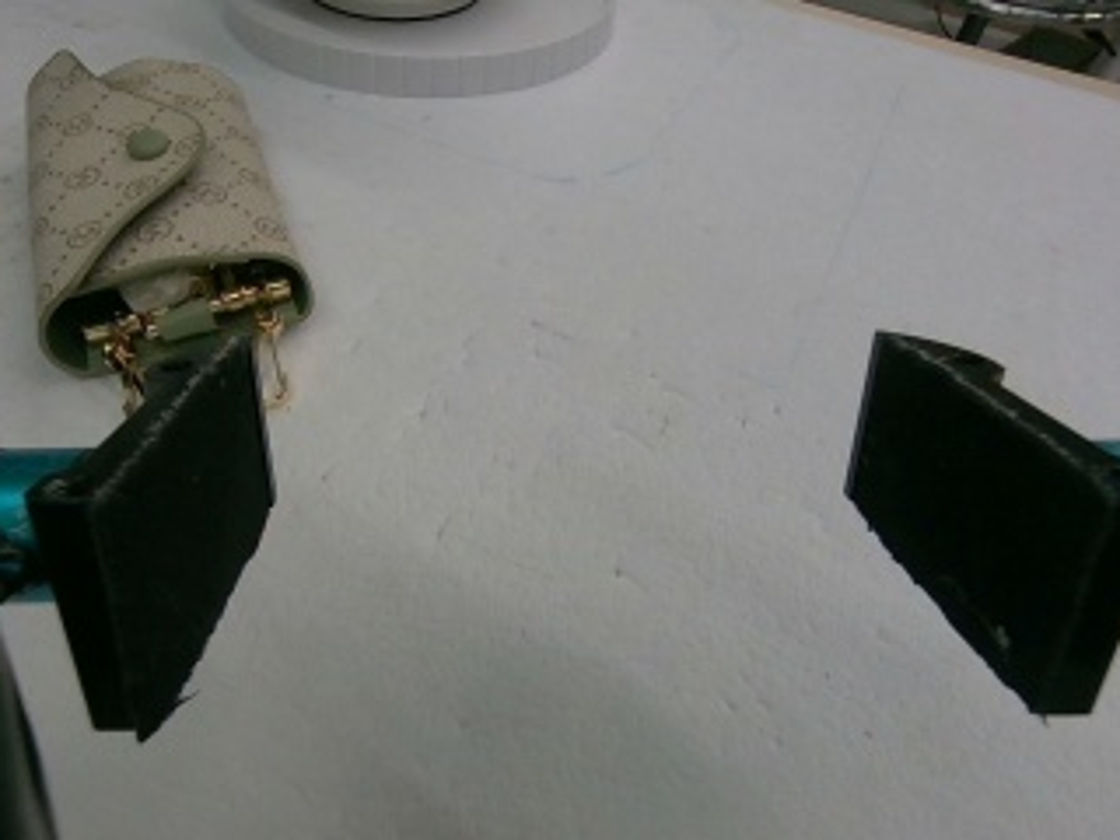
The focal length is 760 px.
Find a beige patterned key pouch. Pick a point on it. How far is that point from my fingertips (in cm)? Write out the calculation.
Where the fingertips would meet: pixel (559, 463), depth ≈ 11.2 cm
Beige patterned key pouch: pixel (162, 253), depth ≈ 17.2 cm
Ahead = object depth − fingertip depth = 17.2 − 11.2 = 6.0 cm
Right of the fingertips ≈ -8.5 cm
Down from the fingertips ≈ -4.4 cm
Distance = √(ahead² + right² + down²) = √(6.0² + (-8.5)² + (-4.4)²) = 11.3 cm
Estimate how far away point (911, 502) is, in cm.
9.5
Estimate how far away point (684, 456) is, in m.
0.176
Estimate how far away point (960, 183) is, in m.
0.266
